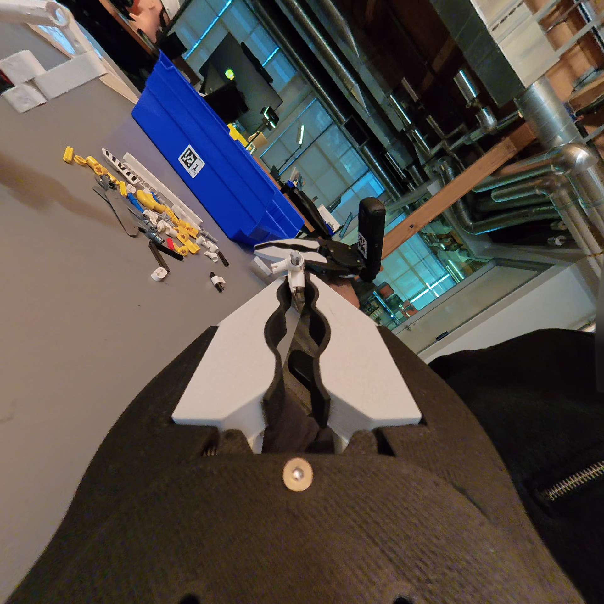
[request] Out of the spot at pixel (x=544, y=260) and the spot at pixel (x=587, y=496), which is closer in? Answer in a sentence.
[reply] Weighing the spot at pixel (x=544, y=260) against the spot at pixel (x=587, y=496) for camera distance, the nearer is the spot at pixel (x=587, y=496).
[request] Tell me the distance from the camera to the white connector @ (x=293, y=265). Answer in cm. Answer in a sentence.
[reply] The distance between the lens and the white connector @ (x=293, y=265) is 12.3 centimeters.
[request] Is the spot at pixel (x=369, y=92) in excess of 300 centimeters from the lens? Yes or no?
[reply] Yes.
